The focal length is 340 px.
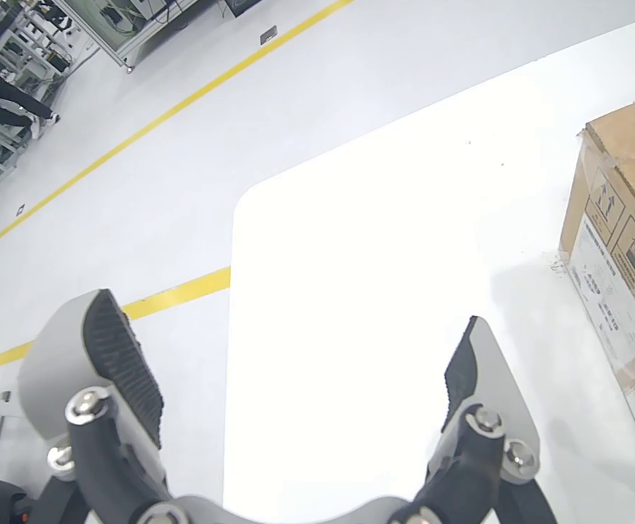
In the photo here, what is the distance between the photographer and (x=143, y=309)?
61.54 inches

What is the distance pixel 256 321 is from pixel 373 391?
193 mm

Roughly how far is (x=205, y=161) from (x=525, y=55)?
4.916 ft

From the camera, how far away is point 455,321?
365 millimetres

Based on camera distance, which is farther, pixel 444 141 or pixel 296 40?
pixel 296 40

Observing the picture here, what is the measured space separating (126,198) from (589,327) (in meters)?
2.401

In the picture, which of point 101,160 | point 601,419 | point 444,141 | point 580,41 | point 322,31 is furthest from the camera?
point 101,160

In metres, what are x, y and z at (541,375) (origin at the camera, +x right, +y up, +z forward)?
(0.204, -0.103, 0.307)

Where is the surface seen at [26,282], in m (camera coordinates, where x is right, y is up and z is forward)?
(-2.146, -0.130, 2.317)

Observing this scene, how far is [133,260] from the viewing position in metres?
1.795

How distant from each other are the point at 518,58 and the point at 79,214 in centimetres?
269.8

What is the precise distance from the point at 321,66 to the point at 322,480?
75.99 inches

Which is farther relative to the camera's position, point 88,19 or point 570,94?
point 88,19

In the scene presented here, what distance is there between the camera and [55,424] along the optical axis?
7.4 centimetres

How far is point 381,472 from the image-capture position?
32.2 centimetres

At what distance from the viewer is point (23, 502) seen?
1.209 metres

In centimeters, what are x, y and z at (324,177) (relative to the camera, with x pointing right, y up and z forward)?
(1.0, 12.8, 54.3)

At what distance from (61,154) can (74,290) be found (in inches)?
78.15

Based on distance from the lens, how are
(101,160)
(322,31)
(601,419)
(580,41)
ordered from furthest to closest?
(101,160), (322,31), (580,41), (601,419)

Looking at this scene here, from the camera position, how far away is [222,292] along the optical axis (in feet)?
4.553

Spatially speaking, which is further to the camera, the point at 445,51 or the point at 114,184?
the point at 114,184

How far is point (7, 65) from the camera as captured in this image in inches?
150.94

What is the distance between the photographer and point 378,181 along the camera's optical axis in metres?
0.495
